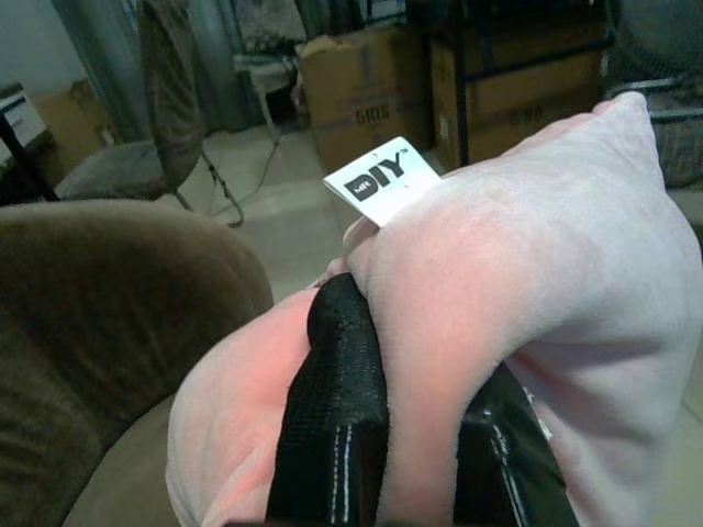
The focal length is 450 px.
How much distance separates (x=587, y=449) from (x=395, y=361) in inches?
2.75

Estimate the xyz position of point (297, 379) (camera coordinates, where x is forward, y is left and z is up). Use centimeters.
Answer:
(6.8, 0.9, -1.8)

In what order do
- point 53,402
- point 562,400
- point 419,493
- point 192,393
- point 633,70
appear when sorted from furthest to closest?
point 633,70 → point 53,402 → point 192,393 → point 562,400 → point 419,493

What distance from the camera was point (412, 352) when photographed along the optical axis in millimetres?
61

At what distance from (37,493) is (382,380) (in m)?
0.668

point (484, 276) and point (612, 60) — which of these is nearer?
point (484, 276)

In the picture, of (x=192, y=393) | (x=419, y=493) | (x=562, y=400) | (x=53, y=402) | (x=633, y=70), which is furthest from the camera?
(x=633, y=70)

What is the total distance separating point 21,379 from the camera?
0.547 metres

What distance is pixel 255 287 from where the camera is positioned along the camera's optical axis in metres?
0.689

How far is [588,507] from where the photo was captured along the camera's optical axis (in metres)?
0.106

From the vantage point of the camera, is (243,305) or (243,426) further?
(243,305)

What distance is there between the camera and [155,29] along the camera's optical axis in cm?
112.1

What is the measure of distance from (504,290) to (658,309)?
0.170 feet

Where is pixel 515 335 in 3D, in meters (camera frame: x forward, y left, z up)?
(0.061, -0.022, -0.010)

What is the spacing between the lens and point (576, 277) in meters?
0.067

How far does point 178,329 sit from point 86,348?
4.55 inches

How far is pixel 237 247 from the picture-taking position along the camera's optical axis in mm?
677

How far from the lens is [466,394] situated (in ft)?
0.191

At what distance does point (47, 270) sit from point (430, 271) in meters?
0.636

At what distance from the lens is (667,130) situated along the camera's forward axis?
3.136ft

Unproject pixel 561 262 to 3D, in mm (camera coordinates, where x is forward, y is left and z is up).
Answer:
(65, -30, 0)

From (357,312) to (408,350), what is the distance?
1.3cm

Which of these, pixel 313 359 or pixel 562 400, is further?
pixel 562 400
